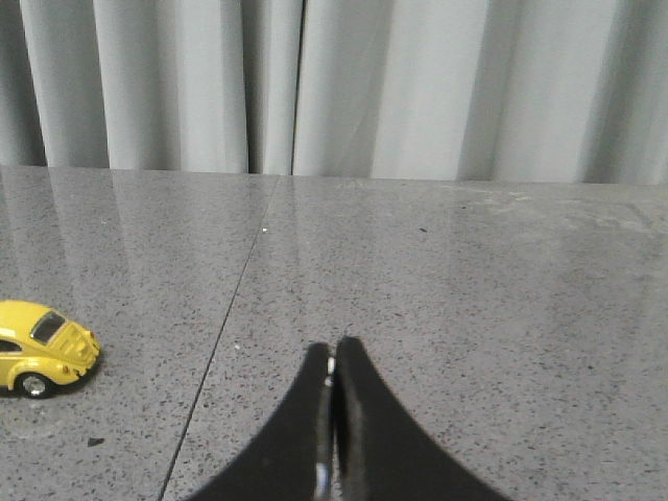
**Question:** does the gripper need to shift left to line up with the car at column 47, row 350
Answer yes or no.
**Answer:** yes

**Question:** Forward distance along the gripper's pointing direction, fingertips to the car at column 47, row 350 (centimetres)?
**Answer:** Something like 14.5 centimetres.

